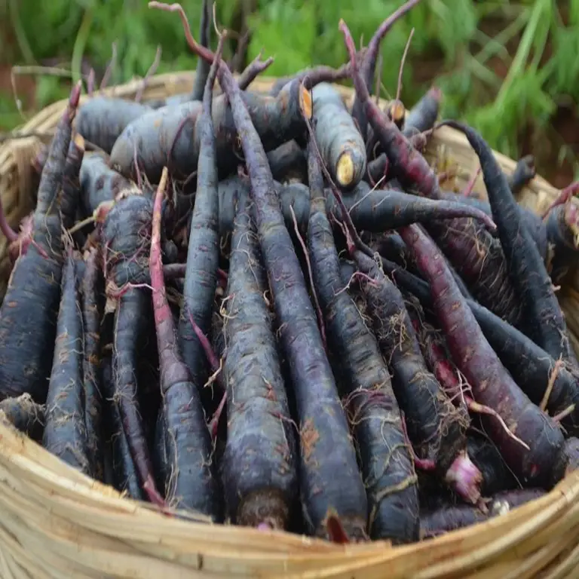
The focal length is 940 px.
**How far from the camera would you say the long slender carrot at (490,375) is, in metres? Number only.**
0.506

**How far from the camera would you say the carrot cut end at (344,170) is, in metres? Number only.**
0.535

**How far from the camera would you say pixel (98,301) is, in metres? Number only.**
0.548

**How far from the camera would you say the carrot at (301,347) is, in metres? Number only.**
0.478

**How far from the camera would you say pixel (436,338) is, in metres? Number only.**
0.541

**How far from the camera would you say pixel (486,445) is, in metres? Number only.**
0.507

